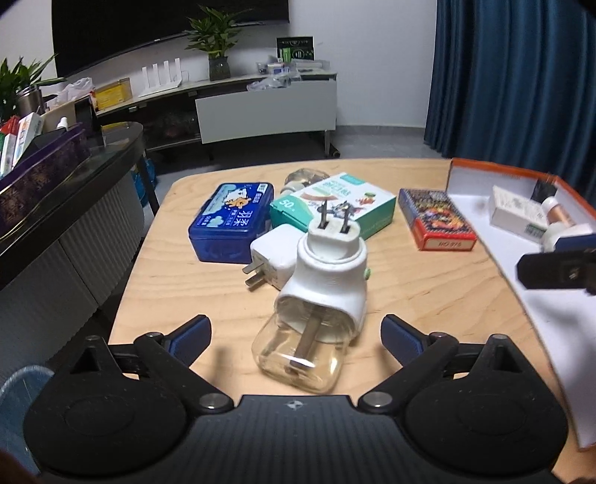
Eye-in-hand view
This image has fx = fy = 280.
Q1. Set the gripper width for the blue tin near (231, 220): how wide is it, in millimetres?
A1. 67 millimetres

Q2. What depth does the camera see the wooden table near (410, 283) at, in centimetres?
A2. 20.6 centimetres

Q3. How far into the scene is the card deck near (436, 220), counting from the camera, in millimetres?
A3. 236 millimetres

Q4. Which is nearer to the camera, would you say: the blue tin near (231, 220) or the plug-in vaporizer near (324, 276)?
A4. The plug-in vaporizer

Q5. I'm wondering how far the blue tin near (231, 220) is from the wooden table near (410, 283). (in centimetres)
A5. 15.1 centimetres

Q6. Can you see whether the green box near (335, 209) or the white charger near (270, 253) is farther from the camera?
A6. The green box

